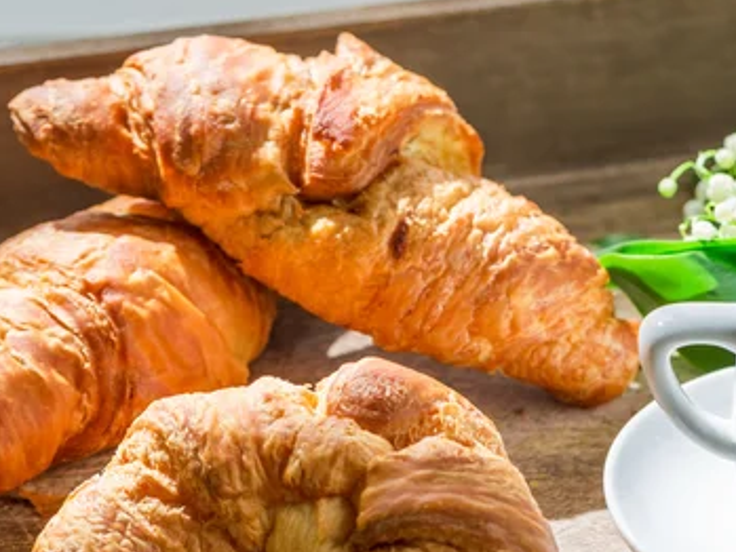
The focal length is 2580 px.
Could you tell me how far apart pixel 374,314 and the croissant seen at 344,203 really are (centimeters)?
3.0 centimetres
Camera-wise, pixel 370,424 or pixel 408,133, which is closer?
pixel 370,424
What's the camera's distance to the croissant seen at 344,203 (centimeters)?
67.3 centimetres
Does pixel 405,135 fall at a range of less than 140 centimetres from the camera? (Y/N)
Y
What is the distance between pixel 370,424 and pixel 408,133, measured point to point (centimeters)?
11.6 centimetres
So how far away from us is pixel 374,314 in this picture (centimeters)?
67.6 centimetres
